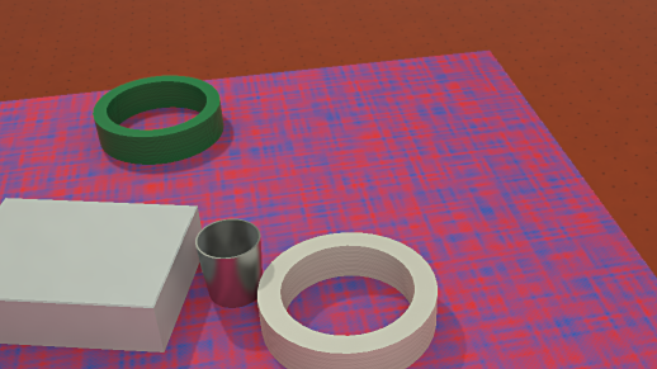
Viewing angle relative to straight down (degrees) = 55
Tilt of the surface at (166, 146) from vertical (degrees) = 0
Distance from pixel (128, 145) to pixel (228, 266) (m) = 0.188
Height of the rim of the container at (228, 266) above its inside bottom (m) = 0.035
